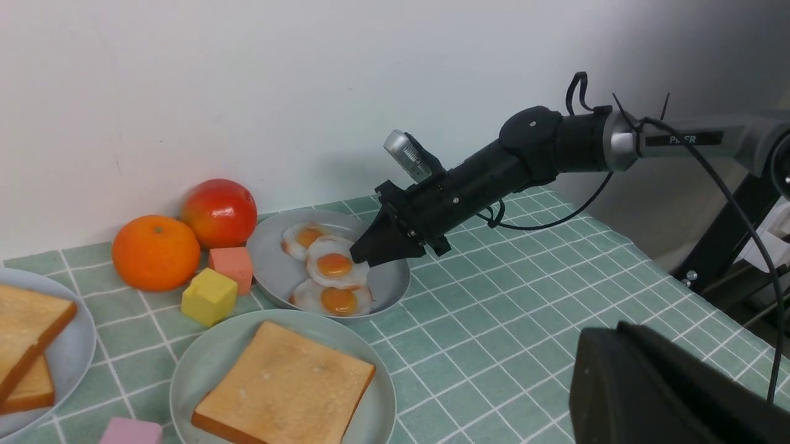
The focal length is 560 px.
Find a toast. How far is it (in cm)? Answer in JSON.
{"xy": [284, 399], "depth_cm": 46.5}
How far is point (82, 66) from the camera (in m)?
0.47
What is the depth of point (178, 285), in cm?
54.5
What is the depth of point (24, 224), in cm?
52.1
